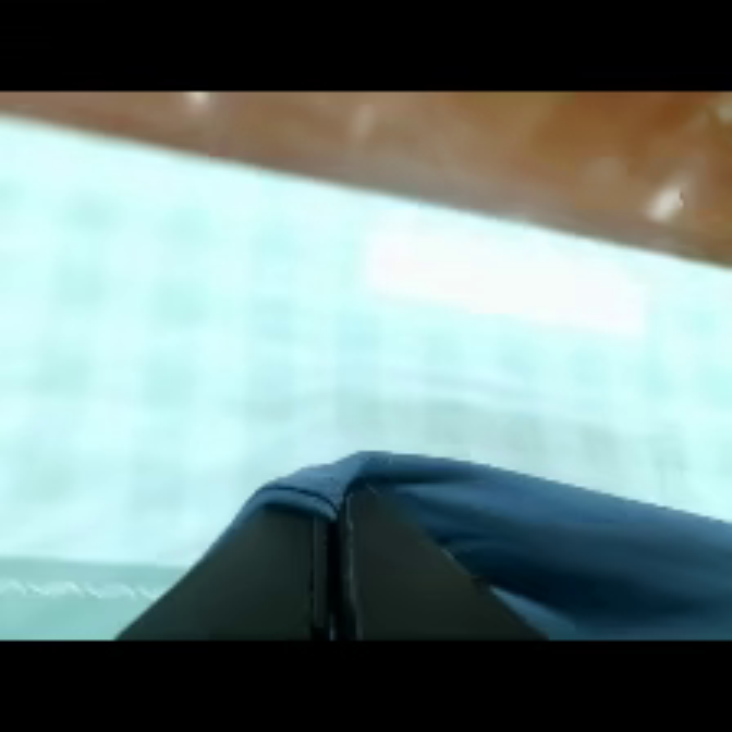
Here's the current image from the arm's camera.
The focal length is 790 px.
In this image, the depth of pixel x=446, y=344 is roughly 67.5 cm.
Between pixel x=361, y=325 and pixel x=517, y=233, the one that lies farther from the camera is pixel x=517, y=233.
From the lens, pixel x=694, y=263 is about 82.3 cm away.
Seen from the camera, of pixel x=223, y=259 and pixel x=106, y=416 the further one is pixel x=223, y=259.
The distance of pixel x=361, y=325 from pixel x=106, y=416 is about 22.1 cm.
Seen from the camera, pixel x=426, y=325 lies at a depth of 67.7 cm.
